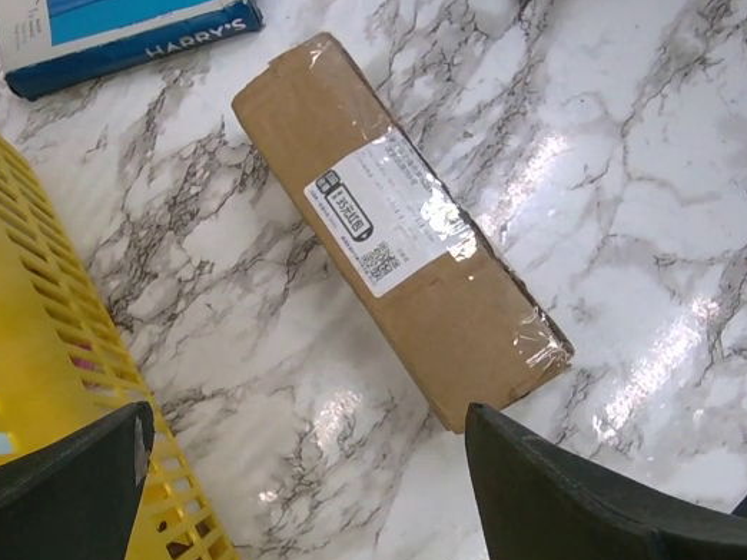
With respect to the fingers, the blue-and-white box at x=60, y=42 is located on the left.
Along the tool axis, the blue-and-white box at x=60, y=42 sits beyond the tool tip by 0.347 m.
